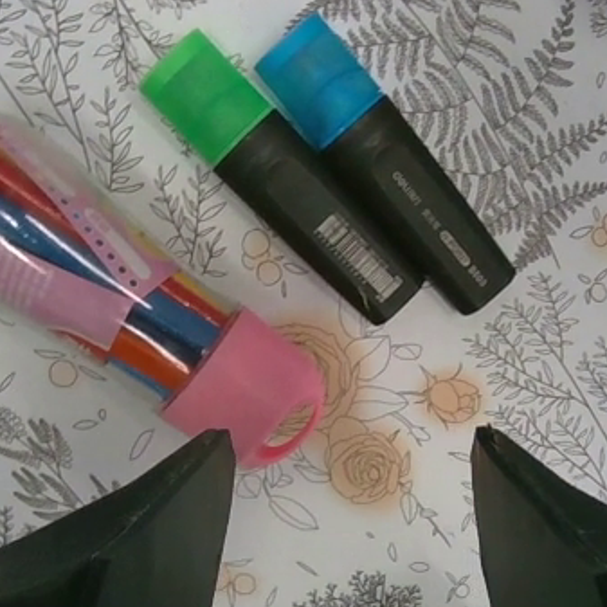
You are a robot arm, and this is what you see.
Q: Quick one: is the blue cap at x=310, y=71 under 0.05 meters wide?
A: yep
